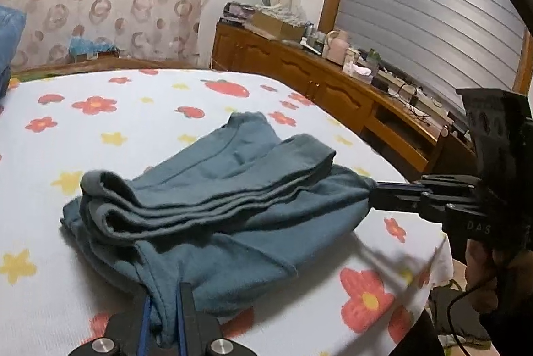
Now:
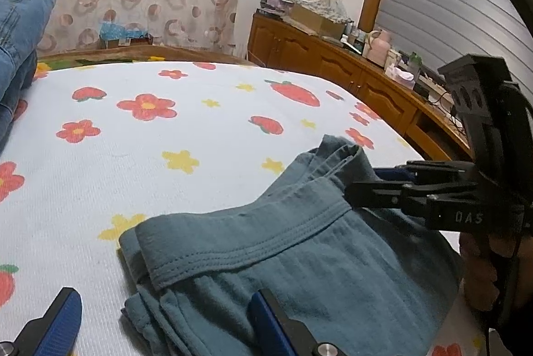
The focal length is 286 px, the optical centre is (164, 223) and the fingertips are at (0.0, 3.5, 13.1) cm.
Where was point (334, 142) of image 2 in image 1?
[240, 116]
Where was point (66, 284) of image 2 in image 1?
[27, 212]
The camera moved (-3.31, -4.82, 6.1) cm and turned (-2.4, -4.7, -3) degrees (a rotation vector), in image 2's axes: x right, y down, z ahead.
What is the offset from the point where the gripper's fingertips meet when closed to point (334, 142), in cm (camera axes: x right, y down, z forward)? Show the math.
Same point in image 1: (240, 116)
Lens distortion: too large to triangulate
Depth ≈ 19.2 cm
Right of the camera ≈ 13.5 cm
Down from the camera ≈ -6.5 cm
Offset = (right, down, depth) - fingertips = (13.5, -6.5, 19.2) - (0.0, 3.5, 13.1) = (13.5, -10.0, 6.1) cm
Between the fingers? no
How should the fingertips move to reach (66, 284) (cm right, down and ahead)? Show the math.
Same point in image 1: (27, 212)
Lens distortion: noticeable, but triangulation still works here
Without the rotation = (27, 212) rotated by (2.4, 4.7, 3) degrees = (55, 194)
Disparity in y = 194 - 284 = -90 px
Pixels from centre = 194 - 223 = -29 px
Depth = (focal length · move down - pixels from centre · move ahead) / disparity = (286 · (-4.82) - (-29) · 6.1) / (-90) = (-1378.52 - (-176.9)) / (-90) = -1201.62 / (-90) = 13.4 cm
Right of the camera ≈ -4.9 cm
Down from the camera ≈ 3.0 cm
Offset = (right, down, depth) - fingertips = (-4.9, 3.0, 13.4) - (0.0, 3.5, 13.1) = (-4.9, -0.5, 0.3) cm
Between the fingers? maybe
